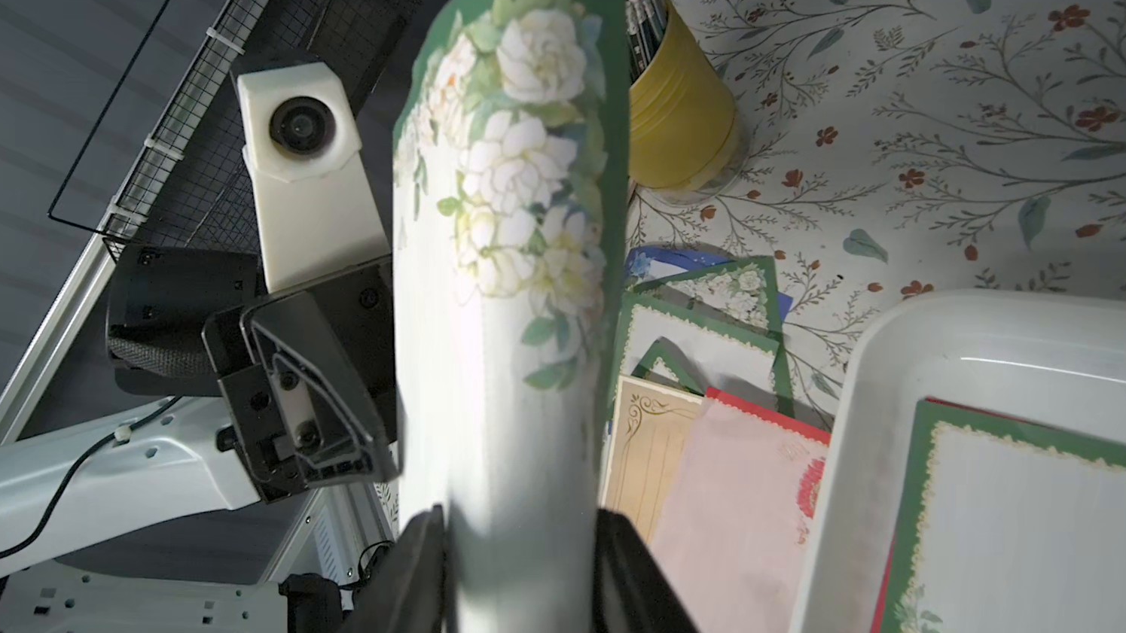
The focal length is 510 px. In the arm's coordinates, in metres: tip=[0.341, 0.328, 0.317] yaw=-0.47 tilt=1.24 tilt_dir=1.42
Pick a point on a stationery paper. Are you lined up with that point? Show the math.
Stationery paper: at (728, 548)
Going straight down, the gripper lands at: (902, 629)
Gap right in the image ≈ -0.079 m
Gap up in the image ≈ 0.042 m
Image right, in the arm's axes = (cos(yaw), sin(yaw)) = (cos(-0.47), sin(-0.47)) = (0.892, -0.453)
Image up, in the arm's axes = (-sin(yaw), cos(yaw)) = (0.453, 0.892)
Move = gap right × image right + gap up × image up = -0.079 × (0.892, -0.453) + 0.042 × (0.453, 0.892) = (-0.051, 0.073) m
Goal = tip + move = (0.341, 0.328) + (-0.051, 0.073) = (0.290, 0.401) m
Length of the move = √((-0.051)² + 0.073²) = 0.089 m
Lined up (within 0.02 m)? 0.089 ≥ 0.02, so no
